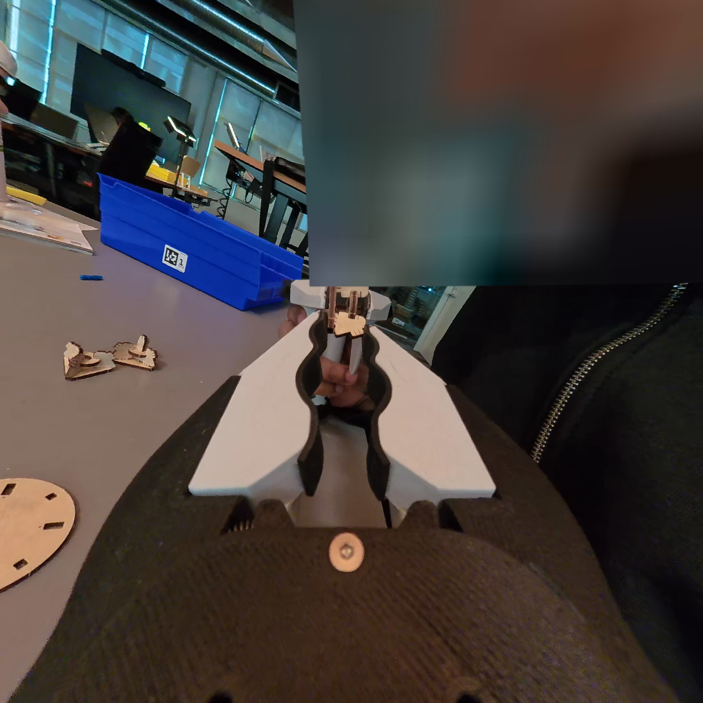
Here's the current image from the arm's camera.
Operator: Estimate depth: the round wooden disc at (30, 528).
(1) 3 cm (2) 6 cm (3) 12 cm
Robot: 3
Operator: Give the depth of point (79, 148) relative to the camera.
(1) 367 cm (2) 63 cm (3) 113 cm (4) 204 cm
Robot: 4
Operator: how far away is the blue bin at (197, 244) from the camera in this shot
(1) 45 cm (2) 84 cm
Robot: 1
Operator: How far would I have to move to get from the small wooden assembly at (348, 323) to the blue bin at (197, 244) in a straight line?
(1) 42 cm (2) 25 cm
Robot: 1
